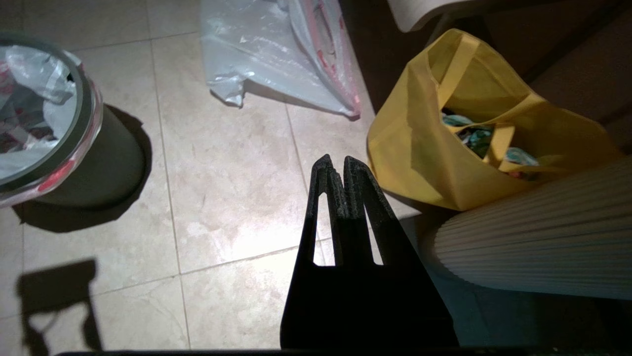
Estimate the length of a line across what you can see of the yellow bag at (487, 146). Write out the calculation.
Actual span: about 25.9 cm
Edges: (445, 206), (530, 88)
Span in pixels = sqrt((530 - 445)^2 + (206 - 88)^2) = 145 px
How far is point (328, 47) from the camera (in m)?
0.732
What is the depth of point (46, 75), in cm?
49.9
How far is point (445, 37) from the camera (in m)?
0.453
